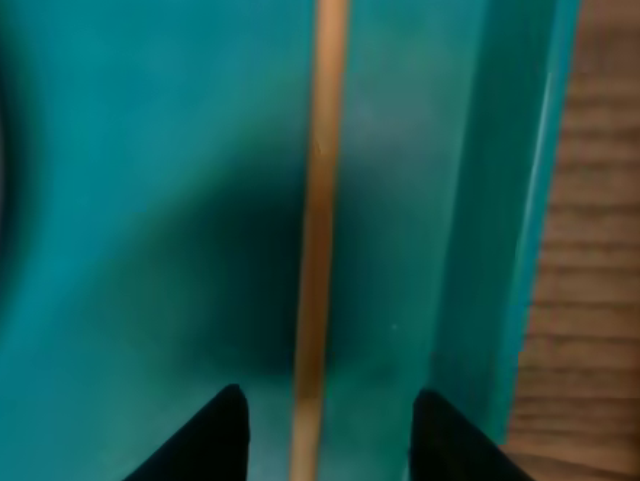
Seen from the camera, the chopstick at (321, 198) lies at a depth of 11.4 centimeters.
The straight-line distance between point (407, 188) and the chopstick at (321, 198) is 2.1 centimeters.
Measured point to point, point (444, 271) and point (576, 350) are 4.3 centimeters apart.
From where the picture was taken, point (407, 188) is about 11.4 centimeters away.
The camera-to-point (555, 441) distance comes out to 12.4 centimeters.
